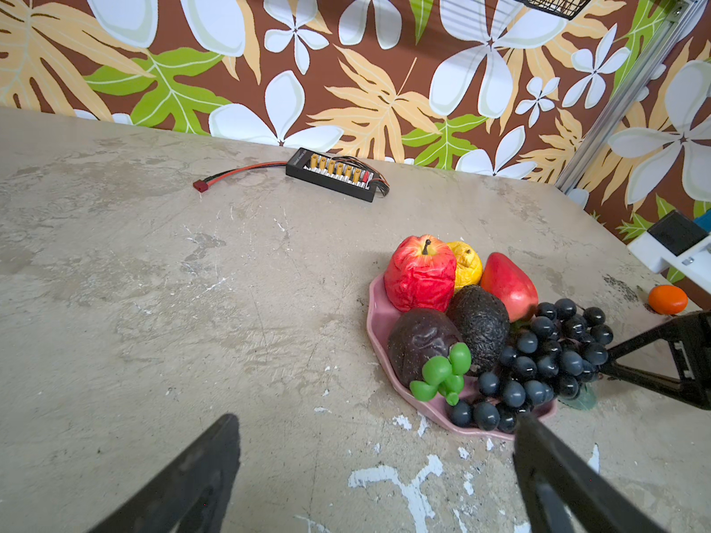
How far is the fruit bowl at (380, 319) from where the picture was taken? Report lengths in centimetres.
28.5 centimetres.
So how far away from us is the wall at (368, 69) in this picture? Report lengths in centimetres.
51.4 centimetres.
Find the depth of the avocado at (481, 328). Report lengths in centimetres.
24.6 centimetres.
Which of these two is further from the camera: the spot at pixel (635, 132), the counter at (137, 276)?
The spot at pixel (635, 132).
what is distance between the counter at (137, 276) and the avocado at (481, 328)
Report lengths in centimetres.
30.5 centimetres.
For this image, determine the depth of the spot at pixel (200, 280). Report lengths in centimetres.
29.5 centimetres.
